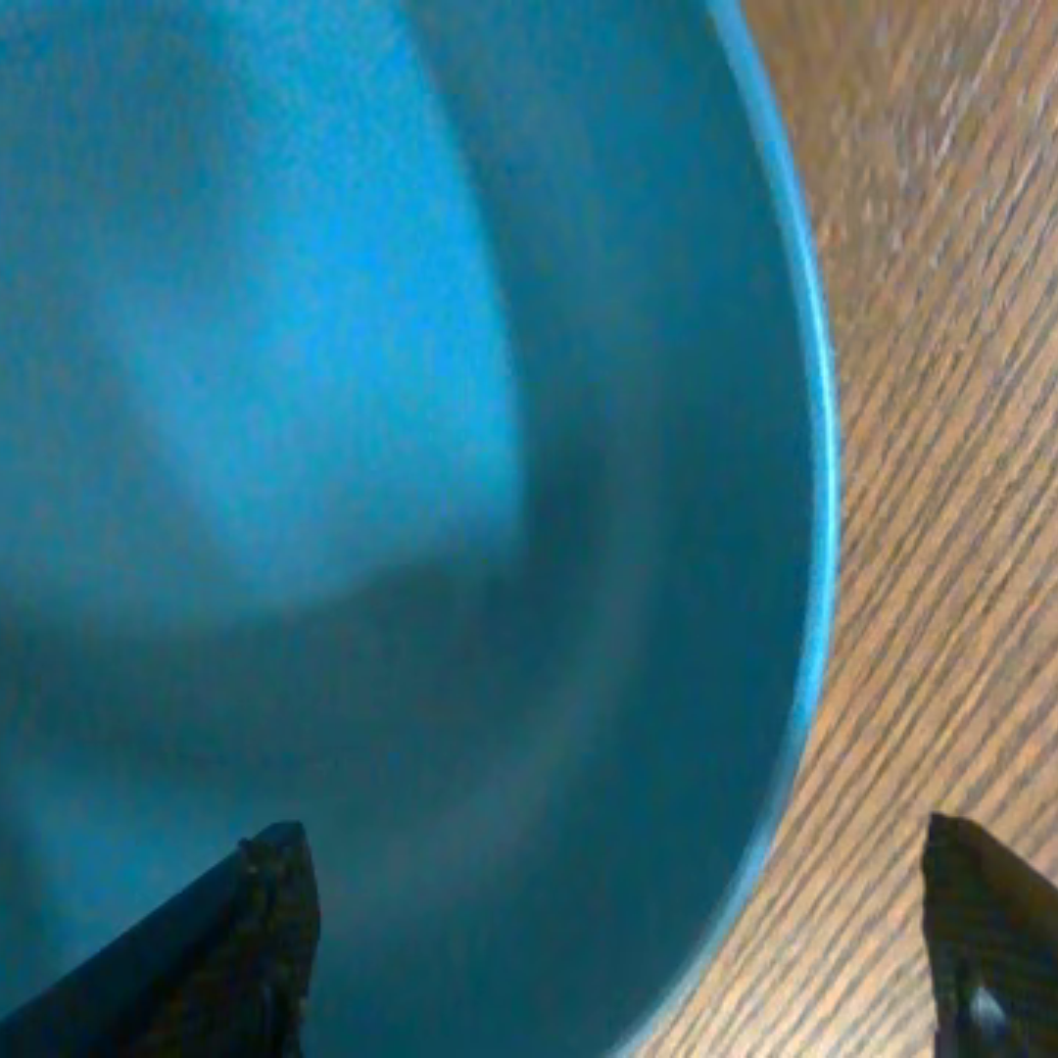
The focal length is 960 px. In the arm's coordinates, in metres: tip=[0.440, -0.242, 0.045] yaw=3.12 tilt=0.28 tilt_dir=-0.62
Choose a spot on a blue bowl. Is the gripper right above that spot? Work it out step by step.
Blue bowl: at (248, 401)
Going straight down, the gripper lands at: (658, 715)
Offset right in the image ≈ -0.066 m
Offset up in the image ≈ 0.038 m
Image right, in the arm's axes = (cos(yaw), sin(yaw)) = (cos(3.12), sin(3.12)) = (-1.000, 0.022)
Image up, in the arm's axes = (-sin(yaw), cos(yaw)) = (-0.022, -1.000)
Move = offset right × image right + offset up × image up = -0.066 × (-1.000, 0.022) + 0.038 × (-0.022, -1.000) = (0.065, -0.039) m
Target = tip + move = (0.440, -0.242) + (0.065, -0.039) = (0.505, -0.281) m
Distance to move = √(0.065² + (-0.039)²) = 0.076 m
Lined up (within 0.02 m)? 0.076 ≥ 0.02, so no
